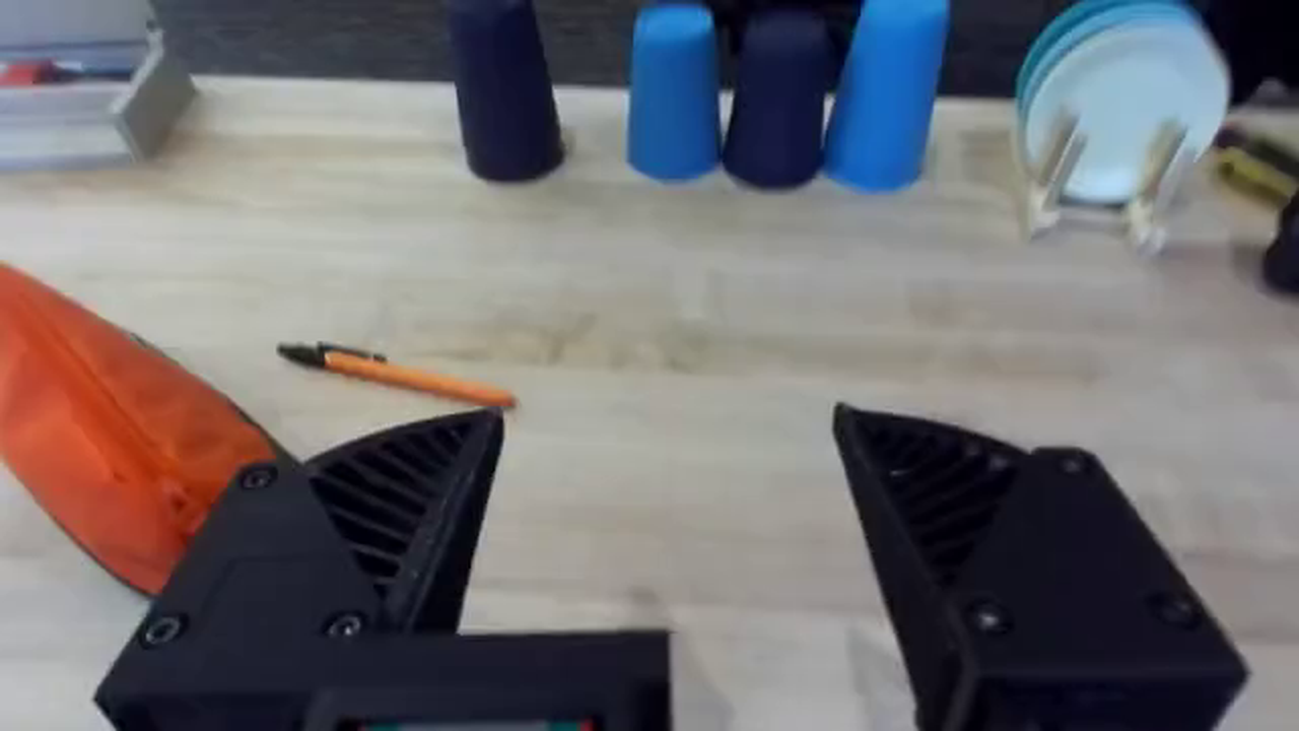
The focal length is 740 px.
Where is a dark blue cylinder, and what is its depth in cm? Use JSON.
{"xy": [498, 57], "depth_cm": 48.6}
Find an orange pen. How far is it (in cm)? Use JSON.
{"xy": [350, 362], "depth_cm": 42.6}
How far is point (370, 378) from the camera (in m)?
0.43
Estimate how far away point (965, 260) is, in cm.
49.4
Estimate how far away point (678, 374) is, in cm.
43.0
